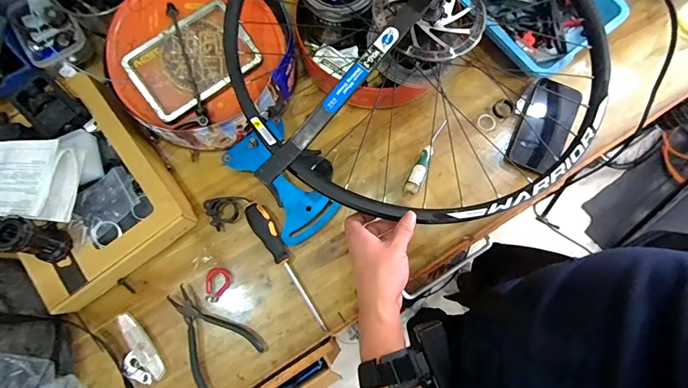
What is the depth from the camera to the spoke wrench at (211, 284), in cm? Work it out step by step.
Edge pixels: (216, 266), (216, 302)
Physical size across the line of sight ≈ 5.5 cm
Size in pixels = 302 - 266 = 36 px
Focal length ≈ 370 px
Depth = focal length · physical size / size in pixels = 370 · 5.5 / 36 = 56.5 cm
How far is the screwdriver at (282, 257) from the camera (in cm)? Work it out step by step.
Edge pixels: (246, 207), (328, 331)
Physical size across the line of sight ≈ 22.8 cm
Size in pixels = √((328 - 246)² + (331 - 207)²) = 149 px
Depth = focal length · physical size / size in pixels = 370 · 22.8 / 149 = 56.6 cm
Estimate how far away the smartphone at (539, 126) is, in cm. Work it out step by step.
Edge pixels: (557, 82), (523, 169)
Physical size across the line of sight ≈ 15.8 cm
Size in pixels = √((557 - 523)² + (169 - 82)²) = 93 px
Depth = focal length · physical size / size in pixels = 370 · 15.8 / 93 = 62.9 cm
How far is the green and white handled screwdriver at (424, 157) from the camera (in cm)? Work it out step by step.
Edge pixels: (444, 119), (409, 192)
Physical size across the line of sight ≈ 13.5 cm
Size in pixels = √((444 - 409)² + (192 - 119)²) = 81 px
Depth = focal length · physical size / size in pixels = 370 · 13.5 / 81 = 61.7 cm
